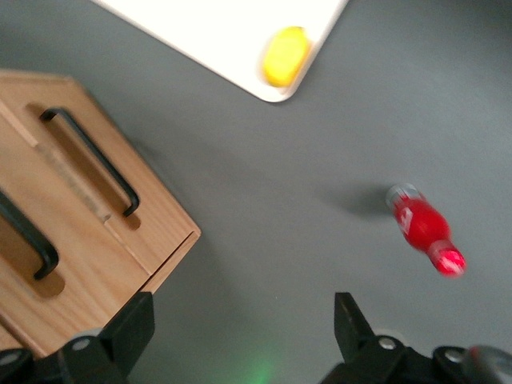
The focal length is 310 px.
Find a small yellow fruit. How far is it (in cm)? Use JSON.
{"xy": [289, 48], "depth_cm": 40.3}
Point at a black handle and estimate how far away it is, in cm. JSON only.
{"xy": [49, 255], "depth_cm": 27.6}
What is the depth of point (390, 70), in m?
0.430
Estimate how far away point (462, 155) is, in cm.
44.8
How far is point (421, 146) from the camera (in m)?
0.454
